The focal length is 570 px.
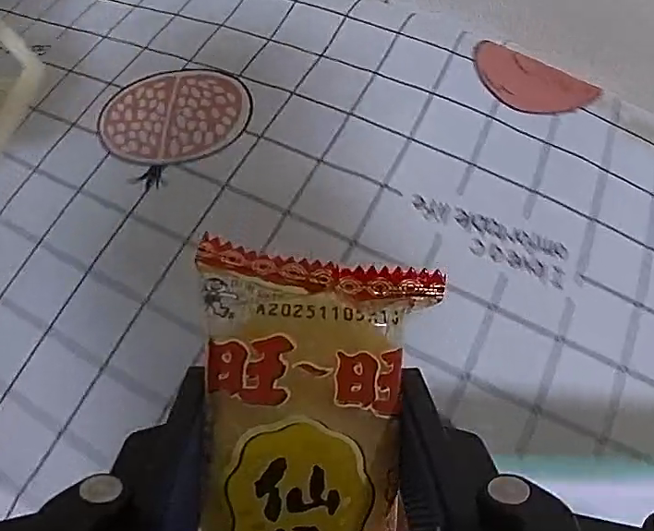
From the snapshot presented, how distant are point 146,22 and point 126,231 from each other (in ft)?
0.438

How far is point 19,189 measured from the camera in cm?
22.6

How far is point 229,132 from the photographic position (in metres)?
0.239

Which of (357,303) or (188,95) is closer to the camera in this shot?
(357,303)

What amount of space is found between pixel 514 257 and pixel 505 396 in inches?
2.18

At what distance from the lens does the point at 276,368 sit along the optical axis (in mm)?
107

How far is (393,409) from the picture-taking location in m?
0.108

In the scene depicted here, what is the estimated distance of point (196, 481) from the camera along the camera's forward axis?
96mm

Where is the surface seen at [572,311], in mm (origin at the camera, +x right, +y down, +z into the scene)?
(93, 18, 201)

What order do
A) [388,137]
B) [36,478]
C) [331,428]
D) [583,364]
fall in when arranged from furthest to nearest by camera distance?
[388,137]
[583,364]
[36,478]
[331,428]

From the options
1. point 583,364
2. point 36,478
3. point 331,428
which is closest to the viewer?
point 331,428

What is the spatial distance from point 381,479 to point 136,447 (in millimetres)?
45

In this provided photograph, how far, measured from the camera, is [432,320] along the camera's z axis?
0.200 m

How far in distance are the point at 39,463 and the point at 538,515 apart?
6.59 inches

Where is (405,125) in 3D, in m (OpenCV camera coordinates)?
(0.035, -0.061, 0.241)

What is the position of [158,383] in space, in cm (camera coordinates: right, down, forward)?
(-5.8, 4.2, 18.8)

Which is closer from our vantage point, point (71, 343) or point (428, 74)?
point (71, 343)

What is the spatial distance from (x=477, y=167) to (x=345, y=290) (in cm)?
13.7

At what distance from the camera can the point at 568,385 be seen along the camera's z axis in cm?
18.8

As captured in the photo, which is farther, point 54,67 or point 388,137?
point 54,67

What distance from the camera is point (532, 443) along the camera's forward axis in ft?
0.587

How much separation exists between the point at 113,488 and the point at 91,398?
0.118m

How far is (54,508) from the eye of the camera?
7.3 cm
